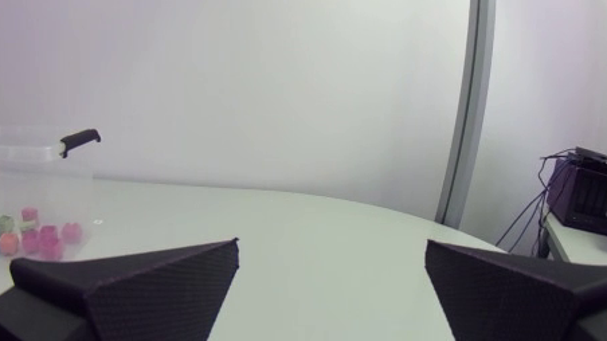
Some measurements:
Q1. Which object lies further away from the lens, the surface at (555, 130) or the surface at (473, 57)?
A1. the surface at (555, 130)

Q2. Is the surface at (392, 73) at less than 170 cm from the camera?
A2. yes

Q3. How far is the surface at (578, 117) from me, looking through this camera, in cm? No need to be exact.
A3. 111 cm

